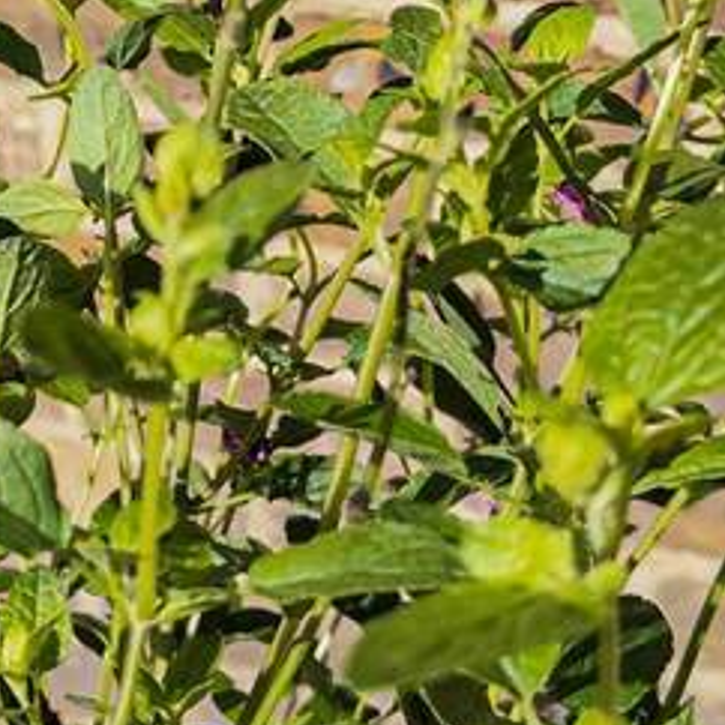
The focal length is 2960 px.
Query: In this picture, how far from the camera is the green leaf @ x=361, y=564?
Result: 56.6 cm.
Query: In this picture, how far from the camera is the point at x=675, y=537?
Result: 99.7 cm.
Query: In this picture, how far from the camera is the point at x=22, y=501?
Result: 61.0 cm.
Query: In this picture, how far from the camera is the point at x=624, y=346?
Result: 57.9 cm.
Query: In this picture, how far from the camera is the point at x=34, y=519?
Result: 61.0 cm.
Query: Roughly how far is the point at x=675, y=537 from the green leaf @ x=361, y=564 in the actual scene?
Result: 45.7 cm.
